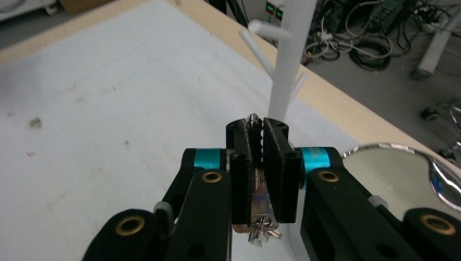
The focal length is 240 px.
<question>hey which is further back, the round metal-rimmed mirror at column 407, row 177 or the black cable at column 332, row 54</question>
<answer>The black cable.</answer>
